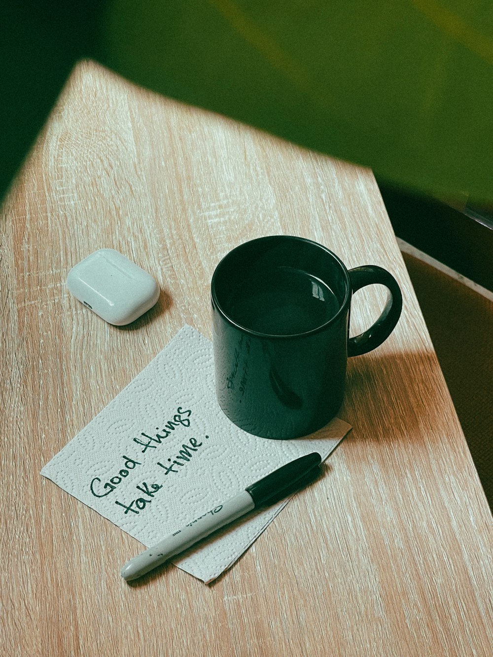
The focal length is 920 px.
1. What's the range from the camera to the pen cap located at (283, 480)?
544 mm
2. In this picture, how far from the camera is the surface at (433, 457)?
560 mm
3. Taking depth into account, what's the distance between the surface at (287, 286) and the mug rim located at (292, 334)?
54 mm
